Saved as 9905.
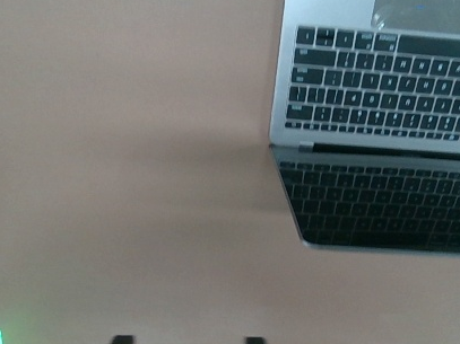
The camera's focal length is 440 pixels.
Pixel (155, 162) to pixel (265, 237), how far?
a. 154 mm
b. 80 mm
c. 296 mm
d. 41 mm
a. 154 mm
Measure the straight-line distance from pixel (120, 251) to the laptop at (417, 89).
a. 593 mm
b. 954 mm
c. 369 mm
c. 369 mm
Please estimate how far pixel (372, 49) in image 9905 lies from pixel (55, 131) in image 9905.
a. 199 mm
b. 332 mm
b. 332 mm
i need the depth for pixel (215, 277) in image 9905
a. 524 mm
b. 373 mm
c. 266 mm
a. 524 mm
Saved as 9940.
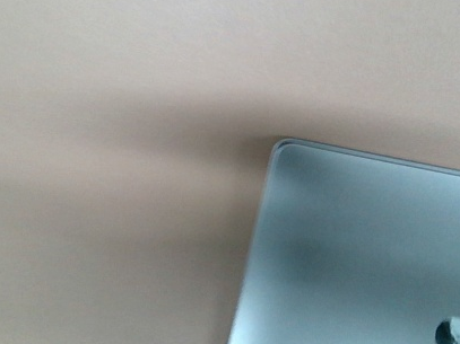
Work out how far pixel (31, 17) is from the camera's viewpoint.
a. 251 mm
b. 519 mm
a. 251 mm
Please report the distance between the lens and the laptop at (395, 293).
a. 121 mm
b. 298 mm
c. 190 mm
b. 298 mm
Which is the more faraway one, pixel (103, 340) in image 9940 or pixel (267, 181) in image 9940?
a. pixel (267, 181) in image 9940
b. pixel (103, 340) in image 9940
b. pixel (103, 340) in image 9940
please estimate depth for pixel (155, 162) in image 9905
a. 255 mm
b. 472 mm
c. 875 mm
b. 472 mm
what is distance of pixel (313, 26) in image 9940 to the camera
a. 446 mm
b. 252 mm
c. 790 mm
b. 252 mm
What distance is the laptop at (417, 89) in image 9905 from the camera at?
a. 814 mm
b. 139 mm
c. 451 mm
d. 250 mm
c. 451 mm
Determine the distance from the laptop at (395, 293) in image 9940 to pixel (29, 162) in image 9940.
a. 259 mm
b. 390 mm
a. 259 mm
